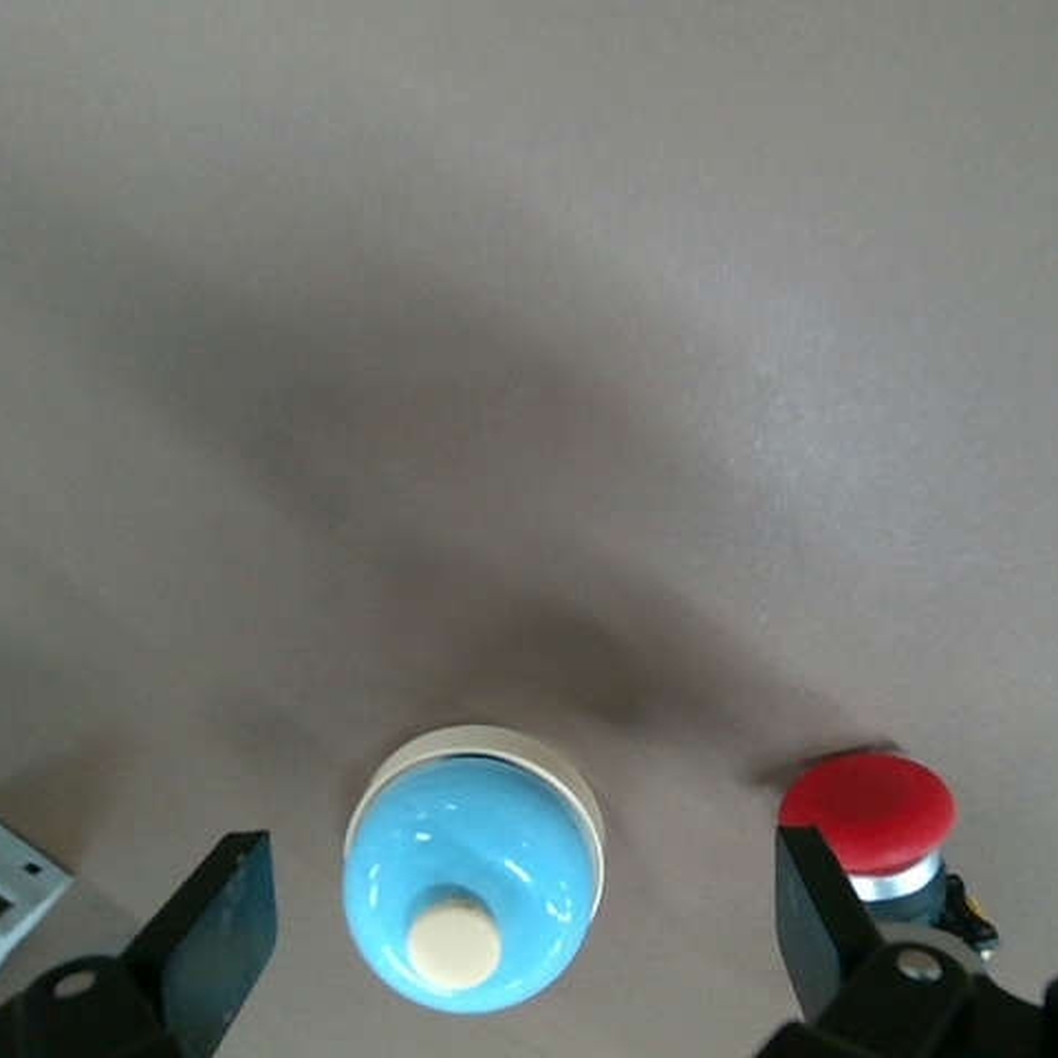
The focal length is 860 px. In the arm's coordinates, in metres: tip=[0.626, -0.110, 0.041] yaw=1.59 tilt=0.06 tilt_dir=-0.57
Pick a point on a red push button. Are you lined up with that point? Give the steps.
Red push button: at (873, 821)
Going straight down, the gripper lands at: (535, 778)
Offset right in the picture ≈ 0.072 m
Offset up in the picture ≈ -0.004 m
Picture right, in the arm's axes = (cos(yaw), sin(yaw)) = (cos(1.59), sin(1.59)) = (-0.019, 1.000)
Picture up, in the arm's axes = (-sin(yaw), cos(yaw)) = (-1.000, -0.019)
Move = offset right × picture right + offset up × picture up = 0.072 × (-0.019, 1.000) + (-0.004) × (-1.000, -0.019) = (0.003, 0.072) m
Goal = tip + move = (0.626, -0.110) + (0.003, 0.072) = (0.629, -0.038) m
Length of the move = √(0.003² + 0.072²) = 0.072 m
Lined up (within 0.02 m)? 0.072 ≥ 0.02, so no
